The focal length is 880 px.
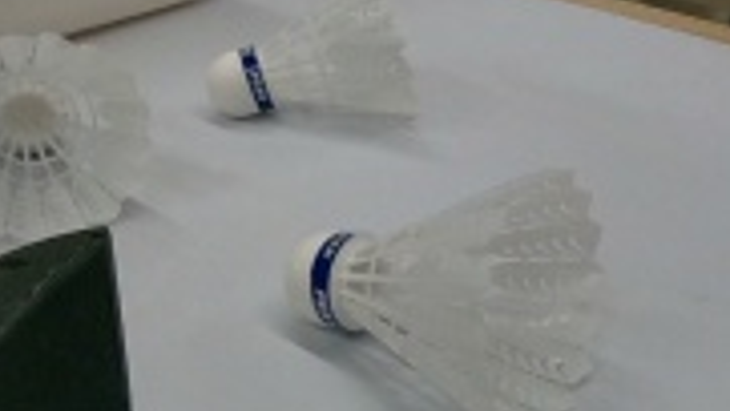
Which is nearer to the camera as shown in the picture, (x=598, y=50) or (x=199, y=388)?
(x=199, y=388)

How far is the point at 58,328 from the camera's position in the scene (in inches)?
3.19

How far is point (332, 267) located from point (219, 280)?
51 mm

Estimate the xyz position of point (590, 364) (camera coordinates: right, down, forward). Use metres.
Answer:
(0.060, 0.042, 0.227)

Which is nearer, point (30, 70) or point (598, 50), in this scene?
point (30, 70)

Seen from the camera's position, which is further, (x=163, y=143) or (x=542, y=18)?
(x=542, y=18)

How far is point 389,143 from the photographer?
338 millimetres

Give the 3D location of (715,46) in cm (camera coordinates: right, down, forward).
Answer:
(18.0, -8.2, 43.6)

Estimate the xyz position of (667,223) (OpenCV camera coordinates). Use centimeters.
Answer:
(10.2, 0.6, 28.7)

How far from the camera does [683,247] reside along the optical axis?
0.904 ft

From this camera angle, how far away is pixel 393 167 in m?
0.321

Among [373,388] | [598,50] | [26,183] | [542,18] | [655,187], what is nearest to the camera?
[373,388]

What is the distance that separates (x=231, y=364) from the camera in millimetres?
227

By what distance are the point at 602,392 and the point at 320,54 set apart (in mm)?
174

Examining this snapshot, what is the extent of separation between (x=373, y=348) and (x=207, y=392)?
0.044m

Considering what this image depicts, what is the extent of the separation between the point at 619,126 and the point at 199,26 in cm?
21.8

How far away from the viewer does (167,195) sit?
30.3cm

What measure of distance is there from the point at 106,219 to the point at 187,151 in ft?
0.167

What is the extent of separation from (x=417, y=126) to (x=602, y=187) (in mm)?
80

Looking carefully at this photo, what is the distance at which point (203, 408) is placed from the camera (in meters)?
0.214

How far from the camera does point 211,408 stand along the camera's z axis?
0.702 ft

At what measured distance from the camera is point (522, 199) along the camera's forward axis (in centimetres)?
19.4

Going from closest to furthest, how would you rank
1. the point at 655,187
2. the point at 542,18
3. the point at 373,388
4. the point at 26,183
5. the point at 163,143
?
the point at 373,388 < the point at 26,183 < the point at 655,187 < the point at 163,143 < the point at 542,18
